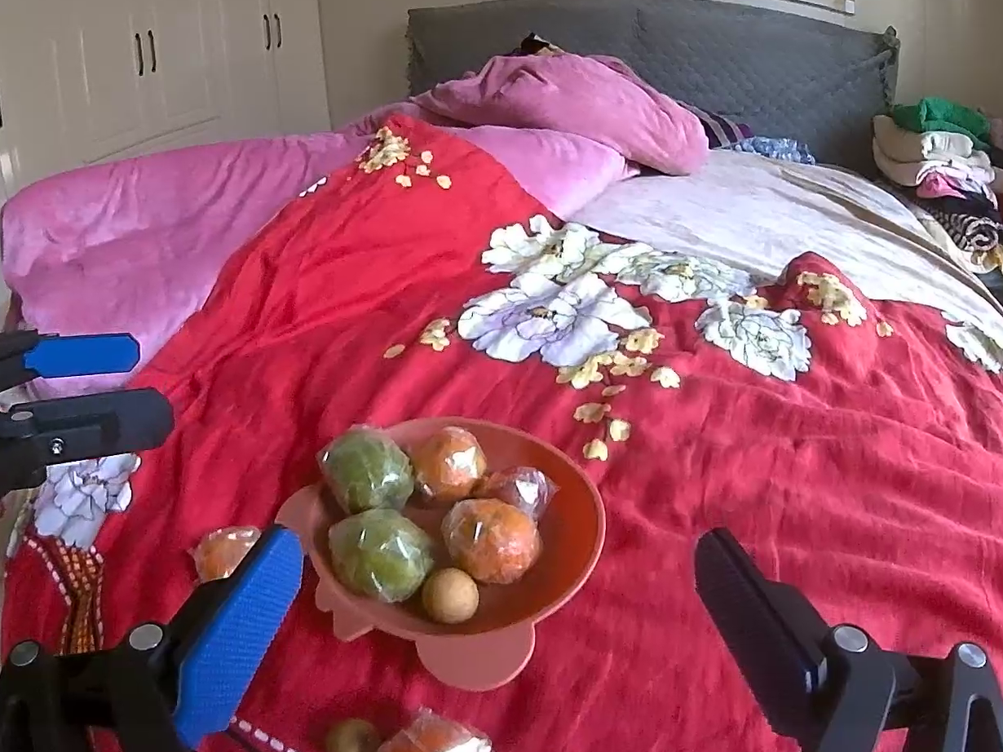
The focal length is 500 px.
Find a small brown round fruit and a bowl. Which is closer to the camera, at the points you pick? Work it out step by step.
Small brown round fruit: at (451, 599), depth ≈ 20.3 cm
Bowl: at (478, 654), depth ≈ 17.6 cm
Compare the depths: 17.6 < 20.3
Answer: bowl
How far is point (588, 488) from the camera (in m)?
0.241
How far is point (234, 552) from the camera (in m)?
0.212
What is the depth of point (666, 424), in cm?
29.5
